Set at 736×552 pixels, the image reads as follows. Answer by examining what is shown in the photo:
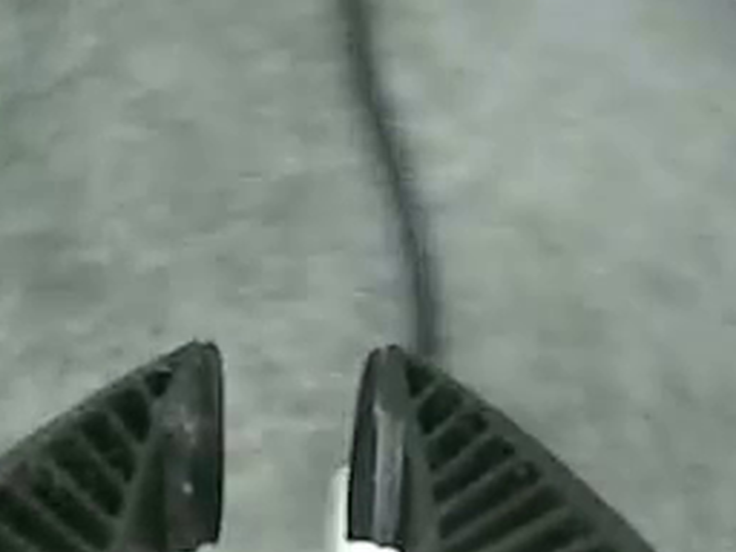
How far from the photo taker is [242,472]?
218 mm

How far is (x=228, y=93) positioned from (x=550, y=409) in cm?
7.8

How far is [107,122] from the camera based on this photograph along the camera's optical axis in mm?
210

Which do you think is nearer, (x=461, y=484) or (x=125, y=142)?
(x=461, y=484)

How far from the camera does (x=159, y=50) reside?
21.1cm

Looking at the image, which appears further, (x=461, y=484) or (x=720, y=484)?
(x=720, y=484)

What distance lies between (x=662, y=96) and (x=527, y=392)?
57 millimetres

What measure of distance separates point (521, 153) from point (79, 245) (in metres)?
0.077

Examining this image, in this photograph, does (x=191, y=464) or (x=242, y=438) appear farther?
(x=242, y=438)

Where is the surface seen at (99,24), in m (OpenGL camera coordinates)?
(-0.044, 0.041, -0.209)

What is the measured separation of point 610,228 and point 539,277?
1.6 cm

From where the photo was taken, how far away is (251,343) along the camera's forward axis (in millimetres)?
217

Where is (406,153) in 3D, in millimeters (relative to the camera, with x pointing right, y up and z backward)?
(7, 21, -220)

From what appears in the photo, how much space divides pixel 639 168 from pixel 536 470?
123mm

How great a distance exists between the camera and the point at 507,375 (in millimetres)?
225

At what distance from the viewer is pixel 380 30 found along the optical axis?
21.8 cm

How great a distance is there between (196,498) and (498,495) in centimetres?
2.9

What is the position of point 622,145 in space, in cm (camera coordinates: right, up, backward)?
(4.5, 2.3, -22.7)

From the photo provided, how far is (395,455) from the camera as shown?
12.2cm

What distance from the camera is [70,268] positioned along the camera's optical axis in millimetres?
210

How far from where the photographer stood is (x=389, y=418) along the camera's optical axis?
0.125 meters
